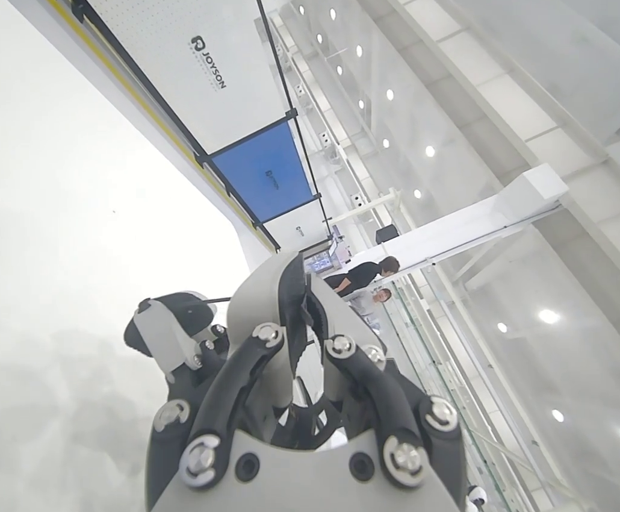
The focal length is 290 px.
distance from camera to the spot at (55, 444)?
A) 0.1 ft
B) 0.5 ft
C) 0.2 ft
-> B)
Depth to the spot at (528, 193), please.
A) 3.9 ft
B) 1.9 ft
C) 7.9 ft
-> C)
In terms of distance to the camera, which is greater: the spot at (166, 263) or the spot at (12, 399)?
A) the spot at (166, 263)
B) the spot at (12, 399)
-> A)
